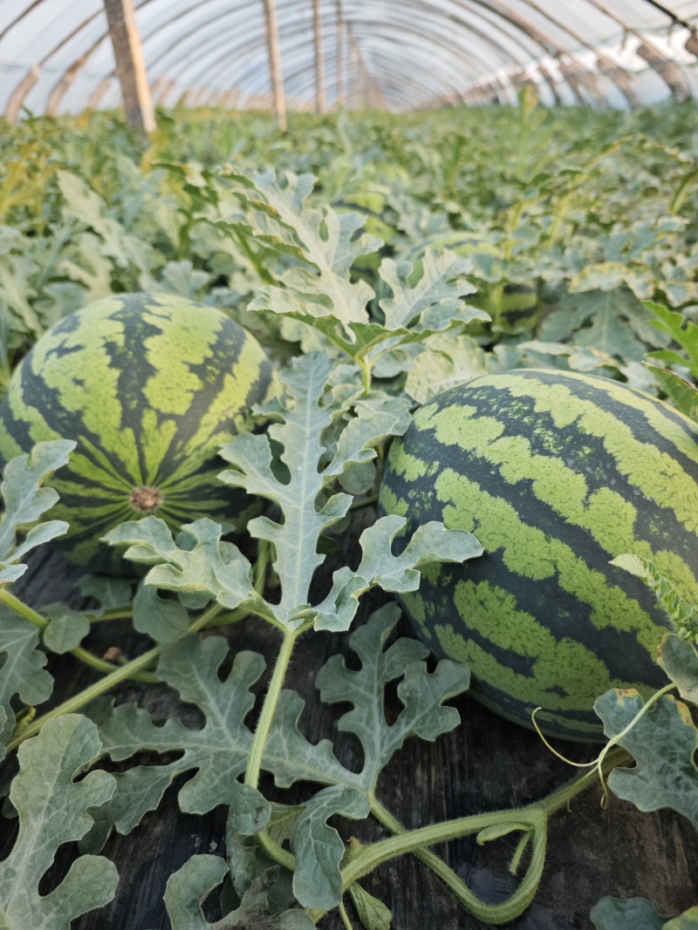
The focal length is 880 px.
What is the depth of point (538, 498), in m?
0.400
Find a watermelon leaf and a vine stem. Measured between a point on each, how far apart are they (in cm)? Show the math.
Watermelon leaf: at (283, 735), depth ≈ 42.2 cm
Vine stem: at (269, 709), depth ≈ 40.2 cm
Gap across the image ≈ 1.9 cm
Depth gap = 42.2 - 40.2 = 2.0 cm
Straight-line distance = √(gap across the image² + depth gap²) = √(1.9² + 2.0²) = 2.8 cm
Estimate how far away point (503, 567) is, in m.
0.401
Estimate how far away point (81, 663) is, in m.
0.481
